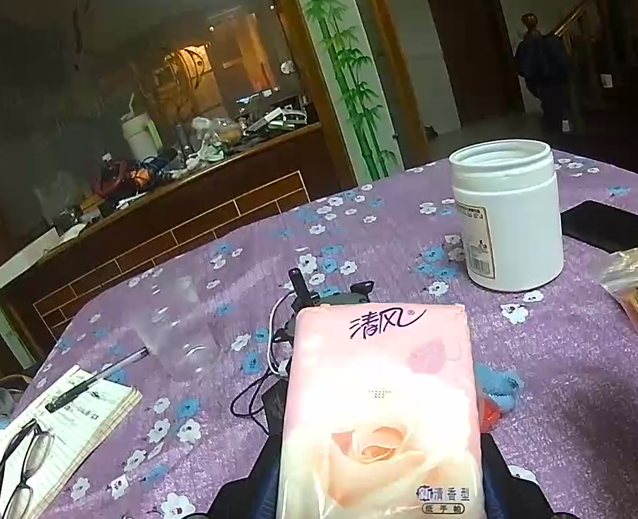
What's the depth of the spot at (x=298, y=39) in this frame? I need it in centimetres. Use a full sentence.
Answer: Looking through the camera, the spot at (x=298, y=39) is about 107.1 centimetres away.
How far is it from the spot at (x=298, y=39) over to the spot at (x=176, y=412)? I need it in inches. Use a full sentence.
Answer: distance from the spot at (x=298, y=39) to the spot at (x=176, y=412) is roughly 42.0 inches
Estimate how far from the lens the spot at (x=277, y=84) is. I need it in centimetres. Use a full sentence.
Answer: Looking through the camera, the spot at (x=277, y=84) is about 118.7 centimetres away.
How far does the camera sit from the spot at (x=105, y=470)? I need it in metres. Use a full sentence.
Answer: The spot at (x=105, y=470) appears at a camera distance of 0.266 metres.
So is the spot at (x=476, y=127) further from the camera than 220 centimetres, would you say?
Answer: yes
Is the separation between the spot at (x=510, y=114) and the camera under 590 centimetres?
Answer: yes
